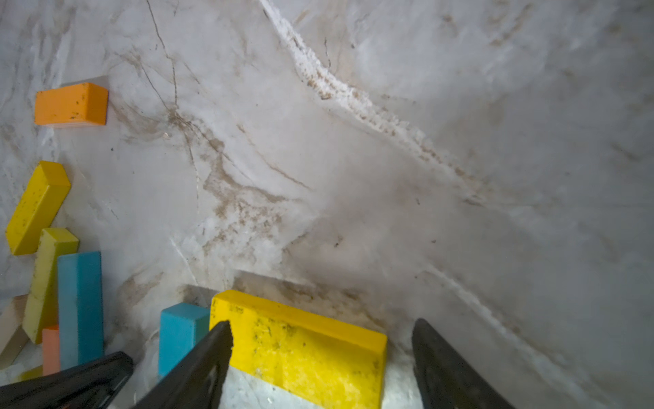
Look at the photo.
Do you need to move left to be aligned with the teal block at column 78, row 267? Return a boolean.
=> true
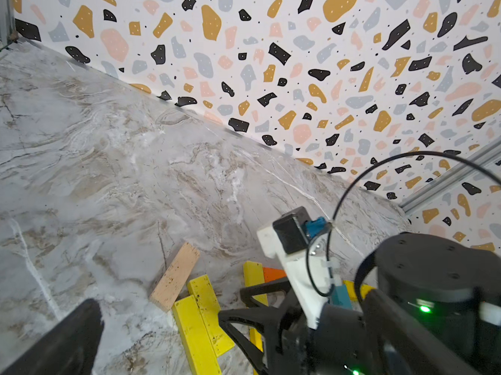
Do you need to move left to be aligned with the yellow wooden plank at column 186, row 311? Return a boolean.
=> true
